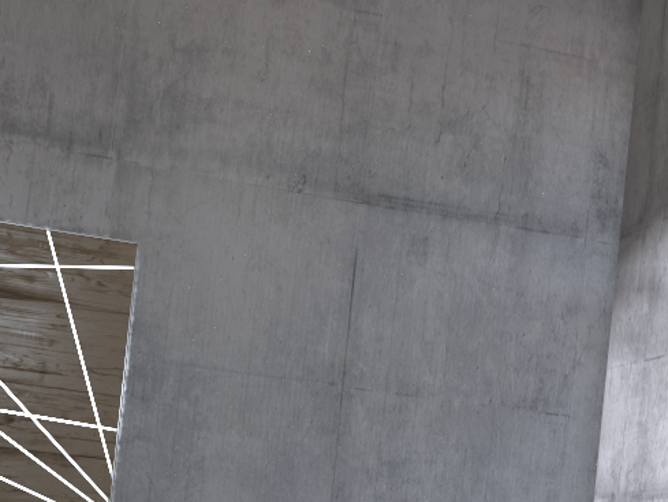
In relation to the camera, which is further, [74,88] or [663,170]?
[74,88]

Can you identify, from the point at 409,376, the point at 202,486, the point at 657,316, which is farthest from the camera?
the point at 409,376

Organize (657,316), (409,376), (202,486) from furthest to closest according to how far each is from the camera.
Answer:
1. (409,376)
2. (202,486)
3. (657,316)

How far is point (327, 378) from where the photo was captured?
20.2 ft

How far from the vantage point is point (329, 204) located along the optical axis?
250 inches

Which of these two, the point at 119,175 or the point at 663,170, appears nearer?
the point at 663,170

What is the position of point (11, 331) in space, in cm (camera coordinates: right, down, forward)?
(-155, 37, 576)

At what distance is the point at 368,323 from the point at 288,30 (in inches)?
60.2

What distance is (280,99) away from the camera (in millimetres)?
6408

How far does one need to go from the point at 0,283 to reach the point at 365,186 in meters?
1.93

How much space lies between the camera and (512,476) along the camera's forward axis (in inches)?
248

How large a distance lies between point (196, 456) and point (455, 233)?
5.94 ft

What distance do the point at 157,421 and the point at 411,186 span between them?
1815 mm

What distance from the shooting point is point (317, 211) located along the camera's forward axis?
20.8ft

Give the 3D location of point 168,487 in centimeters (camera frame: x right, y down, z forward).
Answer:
(-81, 114, 581)

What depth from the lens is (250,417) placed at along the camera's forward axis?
6.00m

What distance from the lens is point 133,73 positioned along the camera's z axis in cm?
623

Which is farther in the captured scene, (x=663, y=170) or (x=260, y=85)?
(x=260, y=85)

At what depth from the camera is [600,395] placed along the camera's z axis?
6.53 meters

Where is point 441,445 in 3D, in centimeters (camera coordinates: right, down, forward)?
(57, 99, 624)

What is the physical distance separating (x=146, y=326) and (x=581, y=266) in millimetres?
2361

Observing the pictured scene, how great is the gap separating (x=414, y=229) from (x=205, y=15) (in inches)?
58.8

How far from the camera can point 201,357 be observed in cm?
600
